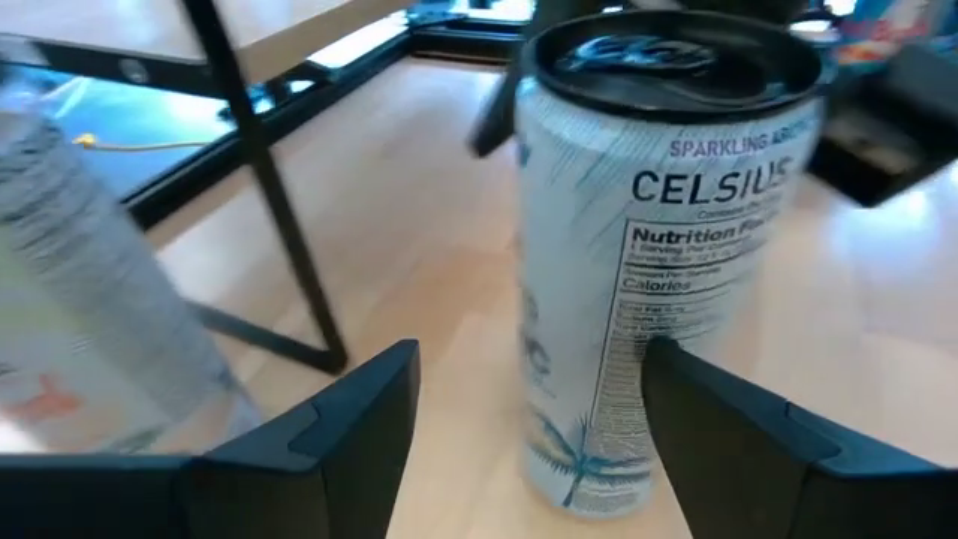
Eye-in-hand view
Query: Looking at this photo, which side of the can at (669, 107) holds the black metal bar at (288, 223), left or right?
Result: left
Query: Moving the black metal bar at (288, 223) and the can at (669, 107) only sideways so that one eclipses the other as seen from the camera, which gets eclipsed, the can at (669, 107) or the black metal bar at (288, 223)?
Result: the black metal bar
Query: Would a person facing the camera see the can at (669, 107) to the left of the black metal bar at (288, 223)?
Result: yes
